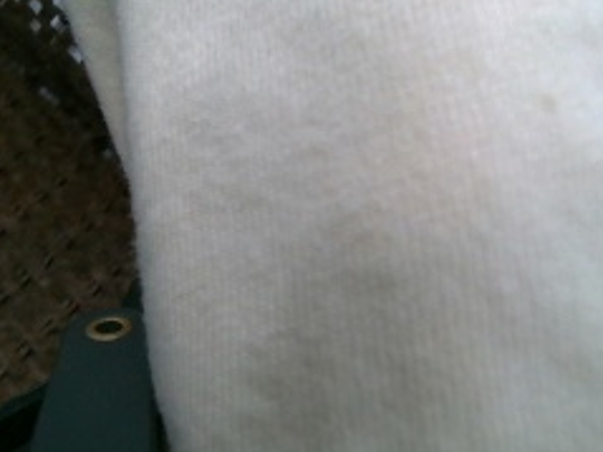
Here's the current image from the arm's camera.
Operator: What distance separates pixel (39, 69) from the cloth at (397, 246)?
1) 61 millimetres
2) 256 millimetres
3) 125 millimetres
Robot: 2
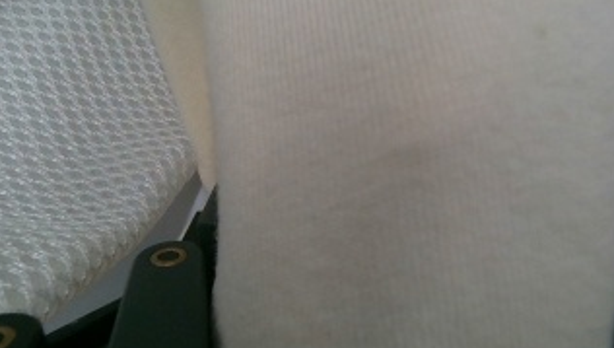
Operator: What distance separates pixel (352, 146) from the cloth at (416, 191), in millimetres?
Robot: 12 millimetres
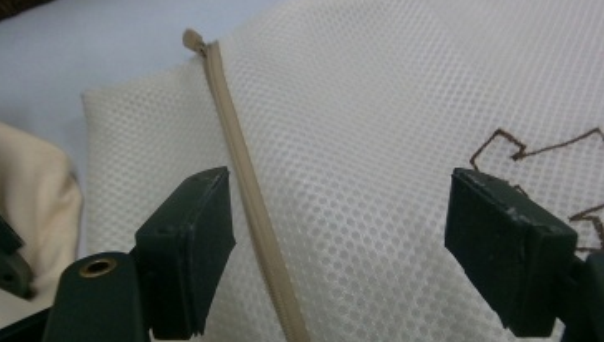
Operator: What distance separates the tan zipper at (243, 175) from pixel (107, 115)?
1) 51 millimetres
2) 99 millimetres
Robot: 2
